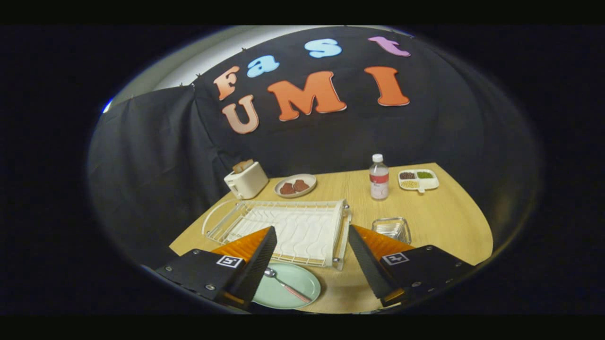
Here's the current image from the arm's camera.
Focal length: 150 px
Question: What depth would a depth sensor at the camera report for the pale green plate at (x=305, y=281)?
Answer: ~26.1 cm.

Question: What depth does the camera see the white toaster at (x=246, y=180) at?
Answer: ~69.7 cm.

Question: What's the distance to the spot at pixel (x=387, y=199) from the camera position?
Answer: ~46.2 cm.

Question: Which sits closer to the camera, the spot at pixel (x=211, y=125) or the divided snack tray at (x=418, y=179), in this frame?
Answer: The divided snack tray at (x=418, y=179).

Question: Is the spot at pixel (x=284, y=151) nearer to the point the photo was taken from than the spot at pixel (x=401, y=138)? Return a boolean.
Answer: False

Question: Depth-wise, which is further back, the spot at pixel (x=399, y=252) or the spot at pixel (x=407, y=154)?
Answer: The spot at pixel (x=407, y=154).

